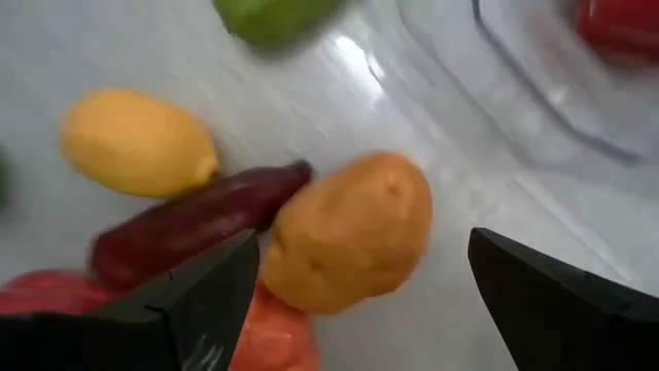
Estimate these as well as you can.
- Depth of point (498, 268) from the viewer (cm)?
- 9.0cm
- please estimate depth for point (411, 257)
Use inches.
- 5.6in
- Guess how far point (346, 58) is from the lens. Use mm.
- 189mm
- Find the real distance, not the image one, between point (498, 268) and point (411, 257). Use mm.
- 55mm
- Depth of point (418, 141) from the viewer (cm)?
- 18.9cm
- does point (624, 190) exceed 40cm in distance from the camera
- no
